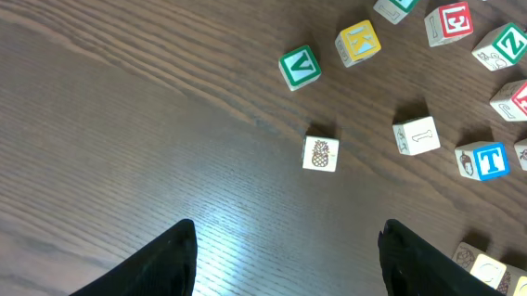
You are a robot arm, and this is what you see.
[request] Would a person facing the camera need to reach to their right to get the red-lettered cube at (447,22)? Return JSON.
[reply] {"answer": "no"}
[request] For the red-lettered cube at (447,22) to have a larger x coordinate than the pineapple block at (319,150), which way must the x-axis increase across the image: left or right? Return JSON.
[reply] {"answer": "right"}
